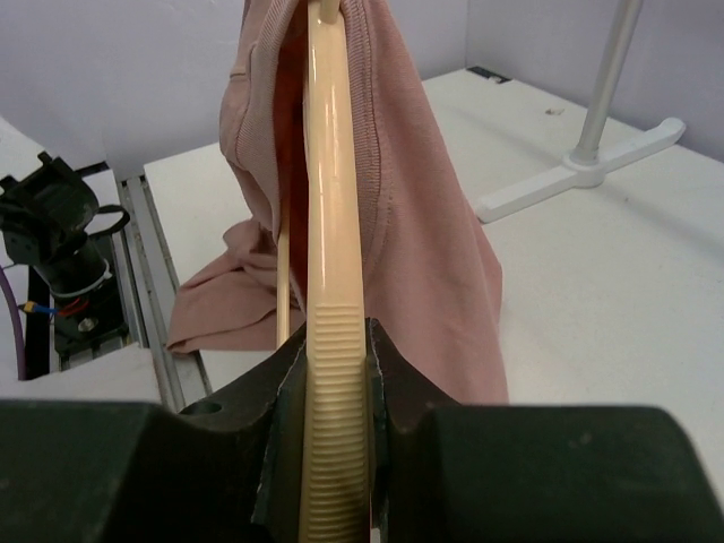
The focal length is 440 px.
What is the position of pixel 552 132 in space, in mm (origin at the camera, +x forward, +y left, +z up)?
(692, -299, 229)

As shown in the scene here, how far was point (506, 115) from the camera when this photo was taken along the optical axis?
2.466ft

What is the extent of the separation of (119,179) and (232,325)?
1.599 ft

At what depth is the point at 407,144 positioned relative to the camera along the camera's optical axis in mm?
182

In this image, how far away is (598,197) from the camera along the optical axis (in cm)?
56.0

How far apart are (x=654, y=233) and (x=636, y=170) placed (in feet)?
0.466

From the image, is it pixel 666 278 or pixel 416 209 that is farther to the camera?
pixel 666 278

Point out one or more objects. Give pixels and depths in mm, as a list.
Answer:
- shirt [436,238]: 206 mm

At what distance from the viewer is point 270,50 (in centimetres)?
15.0

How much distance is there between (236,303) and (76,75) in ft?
1.618

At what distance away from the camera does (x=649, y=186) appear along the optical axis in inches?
22.35

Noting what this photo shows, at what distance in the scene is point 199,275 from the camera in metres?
0.497

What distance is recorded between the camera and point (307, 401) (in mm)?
98

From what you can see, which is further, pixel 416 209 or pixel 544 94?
pixel 544 94

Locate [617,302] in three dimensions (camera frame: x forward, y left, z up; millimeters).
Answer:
(432, -250, -24)

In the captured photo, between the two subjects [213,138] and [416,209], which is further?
[213,138]

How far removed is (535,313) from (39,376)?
1.624 ft

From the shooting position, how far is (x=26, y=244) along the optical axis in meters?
0.427
